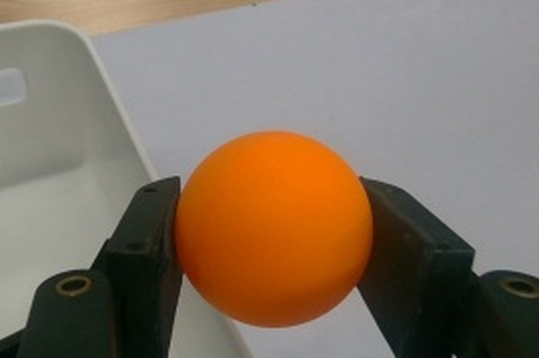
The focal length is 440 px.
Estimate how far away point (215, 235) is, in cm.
8.3
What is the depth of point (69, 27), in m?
0.190
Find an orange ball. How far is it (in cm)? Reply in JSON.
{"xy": [273, 219], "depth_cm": 8.0}
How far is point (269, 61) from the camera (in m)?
0.345
